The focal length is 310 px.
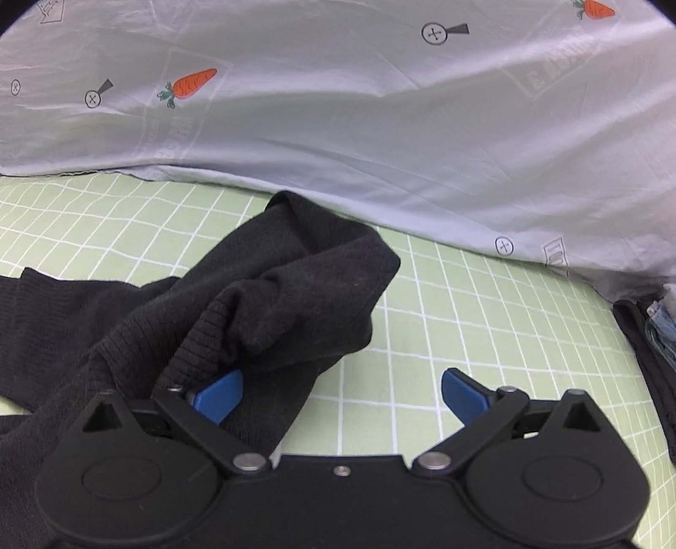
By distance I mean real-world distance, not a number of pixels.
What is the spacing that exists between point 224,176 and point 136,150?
0.14 meters

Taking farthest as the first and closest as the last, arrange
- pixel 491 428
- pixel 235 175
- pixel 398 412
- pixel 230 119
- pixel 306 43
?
pixel 235 175
pixel 230 119
pixel 306 43
pixel 398 412
pixel 491 428

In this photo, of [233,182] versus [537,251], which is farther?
[537,251]

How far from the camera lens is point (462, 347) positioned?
27.3cm

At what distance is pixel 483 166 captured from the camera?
345 millimetres

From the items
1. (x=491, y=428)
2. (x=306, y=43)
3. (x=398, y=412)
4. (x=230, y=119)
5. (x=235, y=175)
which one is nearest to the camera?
(x=491, y=428)

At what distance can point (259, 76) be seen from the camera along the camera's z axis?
0.27 metres

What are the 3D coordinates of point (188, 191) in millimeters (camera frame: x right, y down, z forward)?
(-186, -120, 329)

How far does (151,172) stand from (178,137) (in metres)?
0.06

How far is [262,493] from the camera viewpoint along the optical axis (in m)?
0.05

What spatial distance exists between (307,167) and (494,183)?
237mm

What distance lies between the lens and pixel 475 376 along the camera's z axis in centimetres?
25.3

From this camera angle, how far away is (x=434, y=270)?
34.1 cm

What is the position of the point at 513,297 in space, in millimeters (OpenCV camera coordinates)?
(211, 6, 352)

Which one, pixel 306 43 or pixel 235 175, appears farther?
pixel 235 175

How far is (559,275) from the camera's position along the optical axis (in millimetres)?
431

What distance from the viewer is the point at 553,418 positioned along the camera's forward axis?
65 mm

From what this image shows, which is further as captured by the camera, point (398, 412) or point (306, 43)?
point (306, 43)

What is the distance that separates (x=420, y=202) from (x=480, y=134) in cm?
11.9

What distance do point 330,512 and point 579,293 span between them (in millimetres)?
541

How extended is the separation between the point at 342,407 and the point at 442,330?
0.13 metres

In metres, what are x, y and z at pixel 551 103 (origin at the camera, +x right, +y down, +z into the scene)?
(0.248, -0.227, 0.266)

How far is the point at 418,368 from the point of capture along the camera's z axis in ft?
0.80
